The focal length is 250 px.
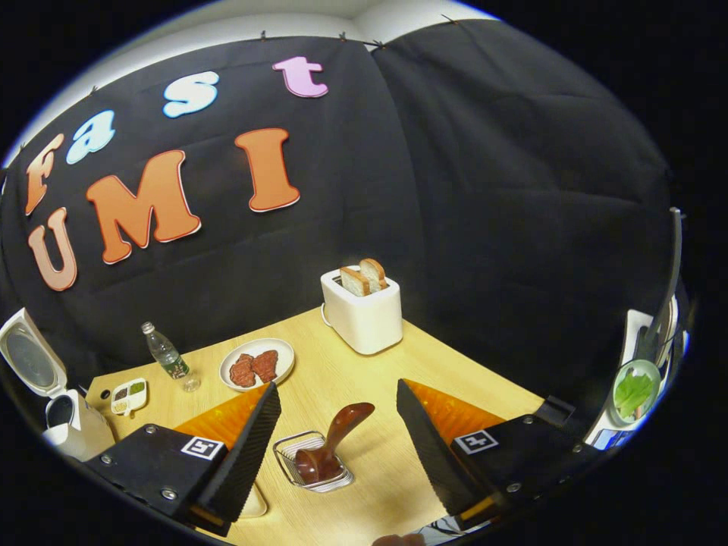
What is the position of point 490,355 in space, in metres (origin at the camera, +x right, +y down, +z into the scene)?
(0.519, 0.363, 0.829)

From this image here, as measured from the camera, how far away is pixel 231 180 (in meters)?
0.592

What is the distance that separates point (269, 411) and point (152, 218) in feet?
2.410

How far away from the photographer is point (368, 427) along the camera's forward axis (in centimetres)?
32.4

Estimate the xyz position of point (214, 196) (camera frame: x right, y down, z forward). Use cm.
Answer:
(-42.8, -26.1, 58.1)

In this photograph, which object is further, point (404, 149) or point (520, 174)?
point (404, 149)

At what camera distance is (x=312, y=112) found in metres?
0.642

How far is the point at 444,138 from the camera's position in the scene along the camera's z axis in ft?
2.349

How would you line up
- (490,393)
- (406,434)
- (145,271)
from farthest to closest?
(145,271) → (490,393) → (406,434)

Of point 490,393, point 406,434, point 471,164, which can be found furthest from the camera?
point 471,164

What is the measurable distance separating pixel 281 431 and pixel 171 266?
24.10 inches

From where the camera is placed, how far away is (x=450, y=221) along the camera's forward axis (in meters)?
0.835

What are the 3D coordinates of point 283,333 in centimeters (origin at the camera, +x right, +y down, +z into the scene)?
(-23.0, 20.1, 65.9)

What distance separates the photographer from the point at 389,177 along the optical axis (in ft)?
2.772

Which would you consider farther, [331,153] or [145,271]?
[331,153]

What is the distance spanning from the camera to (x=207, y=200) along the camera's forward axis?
57.2 centimetres

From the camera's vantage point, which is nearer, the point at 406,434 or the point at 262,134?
the point at 406,434

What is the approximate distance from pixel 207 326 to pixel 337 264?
52.0 centimetres

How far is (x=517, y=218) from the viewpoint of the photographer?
2.081 feet

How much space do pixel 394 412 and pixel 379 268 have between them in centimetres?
31.9

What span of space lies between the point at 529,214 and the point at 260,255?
0.854 meters

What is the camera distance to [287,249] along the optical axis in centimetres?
74.1

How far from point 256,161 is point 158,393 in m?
0.833
